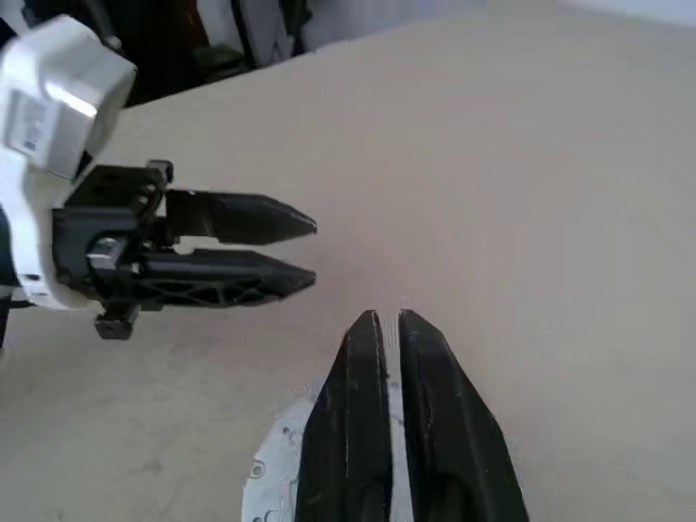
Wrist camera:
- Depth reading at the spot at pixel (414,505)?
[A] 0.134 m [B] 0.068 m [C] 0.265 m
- [B] 0.068 m
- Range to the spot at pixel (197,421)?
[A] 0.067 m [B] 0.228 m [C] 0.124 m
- [B] 0.228 m
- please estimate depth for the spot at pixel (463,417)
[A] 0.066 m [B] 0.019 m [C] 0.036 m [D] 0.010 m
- [A] 0.066 m
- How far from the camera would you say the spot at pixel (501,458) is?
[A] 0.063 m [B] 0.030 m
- [A] 0.063 m
